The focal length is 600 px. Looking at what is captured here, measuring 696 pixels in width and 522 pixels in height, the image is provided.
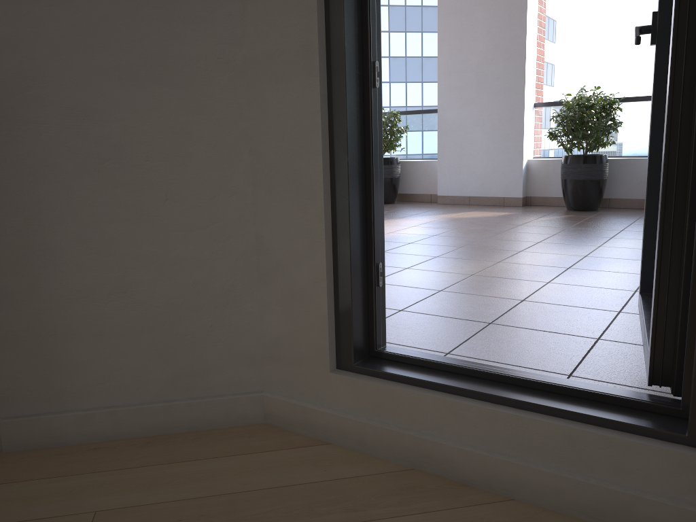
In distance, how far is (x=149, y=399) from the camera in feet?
5.64

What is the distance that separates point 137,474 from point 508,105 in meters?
5.80

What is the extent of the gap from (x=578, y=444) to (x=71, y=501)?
1154 mm

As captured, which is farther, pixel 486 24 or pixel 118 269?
pixel 486 24

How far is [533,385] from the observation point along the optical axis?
1.43m

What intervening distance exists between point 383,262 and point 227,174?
1.62 ft

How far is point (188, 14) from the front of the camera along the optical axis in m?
1.56

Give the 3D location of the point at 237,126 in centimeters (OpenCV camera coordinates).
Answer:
(-30, -36, 163)

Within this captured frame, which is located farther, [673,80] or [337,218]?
[337,218]

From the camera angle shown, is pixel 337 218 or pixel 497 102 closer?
pixel 337 218

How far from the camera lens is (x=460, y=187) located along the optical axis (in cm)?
687

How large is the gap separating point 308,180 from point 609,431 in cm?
91

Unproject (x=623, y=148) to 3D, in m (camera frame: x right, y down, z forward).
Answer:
(2.82, -1.15, 6.17)

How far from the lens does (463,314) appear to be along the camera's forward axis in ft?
8.21

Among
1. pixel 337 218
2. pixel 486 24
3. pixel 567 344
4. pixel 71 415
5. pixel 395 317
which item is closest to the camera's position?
pixel 337 218

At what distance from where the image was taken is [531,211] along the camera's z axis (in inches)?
240

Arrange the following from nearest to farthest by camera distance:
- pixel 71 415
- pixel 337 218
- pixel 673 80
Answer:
1. pixel 673 80
2. pixel 337 218
3. pixel 71 415

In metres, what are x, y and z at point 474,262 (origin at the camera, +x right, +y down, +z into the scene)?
(0.75, 0.01, 3.59)

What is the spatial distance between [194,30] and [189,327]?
0.80 meters

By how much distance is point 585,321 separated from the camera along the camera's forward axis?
236 cm

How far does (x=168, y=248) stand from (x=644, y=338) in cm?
129

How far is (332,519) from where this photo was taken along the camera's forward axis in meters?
1.31

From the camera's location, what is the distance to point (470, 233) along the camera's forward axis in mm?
4711
